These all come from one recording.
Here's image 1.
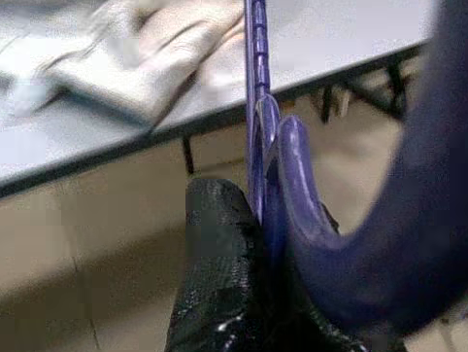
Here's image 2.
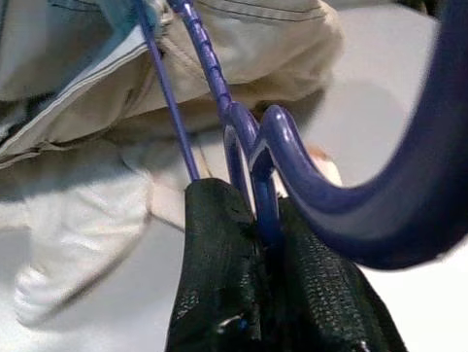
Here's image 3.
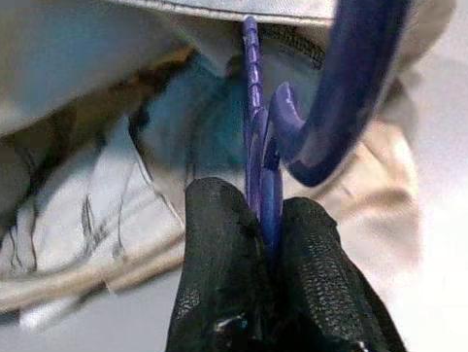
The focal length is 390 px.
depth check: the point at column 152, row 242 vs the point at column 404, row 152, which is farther The point at column 404, row 152
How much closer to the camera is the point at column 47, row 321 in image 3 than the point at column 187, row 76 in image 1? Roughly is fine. 9 cm
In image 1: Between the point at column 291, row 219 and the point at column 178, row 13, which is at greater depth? The point at column 178, row 13
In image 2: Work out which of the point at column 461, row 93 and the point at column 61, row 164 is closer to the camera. The point at column 461, row 93
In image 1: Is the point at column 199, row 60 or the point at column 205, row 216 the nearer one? The point at column 205, row 216
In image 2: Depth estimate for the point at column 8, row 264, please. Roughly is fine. Approximately 27 cm
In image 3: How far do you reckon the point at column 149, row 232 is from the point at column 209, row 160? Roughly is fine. Approximately 6 cm
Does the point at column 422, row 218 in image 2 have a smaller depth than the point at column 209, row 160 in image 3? Yes
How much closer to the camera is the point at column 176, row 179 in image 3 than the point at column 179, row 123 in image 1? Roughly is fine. 6 cm
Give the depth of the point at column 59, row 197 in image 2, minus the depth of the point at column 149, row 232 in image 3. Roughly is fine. 8 cm
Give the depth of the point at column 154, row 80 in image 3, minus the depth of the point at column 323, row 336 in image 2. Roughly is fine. 21 cm
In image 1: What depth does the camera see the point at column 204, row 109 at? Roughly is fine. Approximately 30 cm
